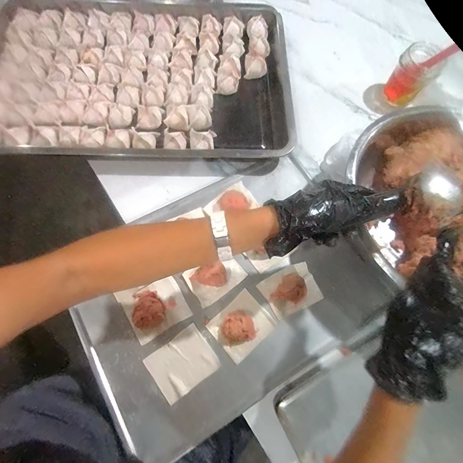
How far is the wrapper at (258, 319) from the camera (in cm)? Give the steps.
Edges: (223, 348), (265, 309)
True size across the view ≈ 8.5 cm
Apparent size = √((265 − 223)² + (348 − 309)²) = 57 px
Focal length ≈ 280 px
Depth = focal length × true size / apparent size = 280 × 8.5 / 57 = 41.8 cm
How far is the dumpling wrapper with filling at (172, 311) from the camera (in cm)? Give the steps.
Edges: (129, 320), (181, 291)
True size across the view ≈ 8.9 cm
Apparent size = √((181 − 129)² + (320 − 291)²) = 60 px
Depth = focal length × true size / apparent size = 280 × 8.9 / 60 = 41.5 cm
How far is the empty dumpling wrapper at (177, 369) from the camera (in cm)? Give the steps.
Edges: (156, 383), (208, 343)
True size across the view ≈ 9.6 cm
Apparent size = √((208 − 156)² + (383 − 343)²) = 66 px
Depth = focal length × true size / apparent size = 280 × 9.6 / 66 = 40.7 cm
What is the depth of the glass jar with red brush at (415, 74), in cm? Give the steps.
Edges: (435, 45), (387, 103)
True size across the view ≈ 15.1 cm
Apparent size = √((435 − 387)² + (103 − 45)²) = 75 px
Depth = focal length × true size / apparent size = 280 × 15.1 / 75 = 56.4 cm
